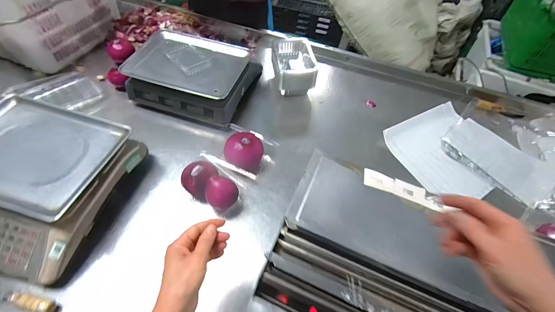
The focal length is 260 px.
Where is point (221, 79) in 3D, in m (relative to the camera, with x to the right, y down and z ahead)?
(-0.161, -0.220, 0.759)

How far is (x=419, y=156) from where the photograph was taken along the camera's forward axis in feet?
2.507

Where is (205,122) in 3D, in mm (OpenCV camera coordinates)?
(-208, -96, 762)

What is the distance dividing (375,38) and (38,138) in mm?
1736

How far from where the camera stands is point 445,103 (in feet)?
2.949

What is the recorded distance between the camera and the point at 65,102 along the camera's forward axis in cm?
78.6

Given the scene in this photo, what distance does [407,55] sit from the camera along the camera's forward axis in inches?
64.29

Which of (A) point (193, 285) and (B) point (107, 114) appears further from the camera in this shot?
(B) point (107, 114)

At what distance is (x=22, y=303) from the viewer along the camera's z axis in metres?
0.476

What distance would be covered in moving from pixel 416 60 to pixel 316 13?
0.731 meters

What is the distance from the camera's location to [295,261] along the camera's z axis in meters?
0.431

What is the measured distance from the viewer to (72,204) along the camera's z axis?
20.16 inches

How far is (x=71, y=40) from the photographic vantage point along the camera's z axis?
84.6 cm

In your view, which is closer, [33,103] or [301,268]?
[301,268]

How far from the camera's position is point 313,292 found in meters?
0.405

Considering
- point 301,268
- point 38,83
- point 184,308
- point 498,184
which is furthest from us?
point 38,83

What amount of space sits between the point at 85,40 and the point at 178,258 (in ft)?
3.007

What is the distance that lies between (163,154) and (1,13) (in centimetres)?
52.2

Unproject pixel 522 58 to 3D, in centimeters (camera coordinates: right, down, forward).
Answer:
(134.3, -53.5, 144.8)

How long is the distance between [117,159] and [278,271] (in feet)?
1.477

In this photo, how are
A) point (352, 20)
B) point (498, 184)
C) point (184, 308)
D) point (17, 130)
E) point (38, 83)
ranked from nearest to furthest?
point (184, 308) < point (17, 130) < point (498, 184) < point (38, 83) < point (352, 20)

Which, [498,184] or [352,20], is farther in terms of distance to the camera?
[352,20]

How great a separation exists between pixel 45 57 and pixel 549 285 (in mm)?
1197
